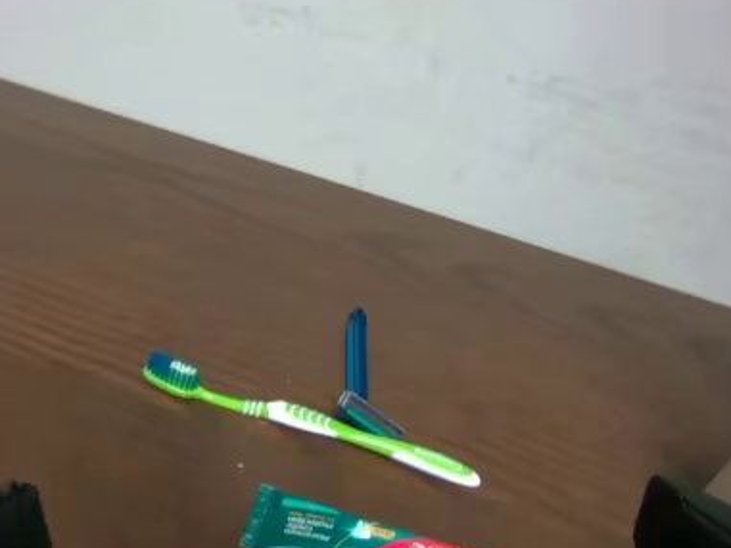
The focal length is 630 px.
the toothpaste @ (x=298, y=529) depth (from camera) - 0.27m.
the toothbrush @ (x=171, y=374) depth (from camera) - 0.33m.
the toothpaste lateral side relative to the gripper - Left.
L/R of the toothbrush w.r.t. gripper - Left.
Wrist image vertical direction from the gripper axis for the toothpaste - Down.
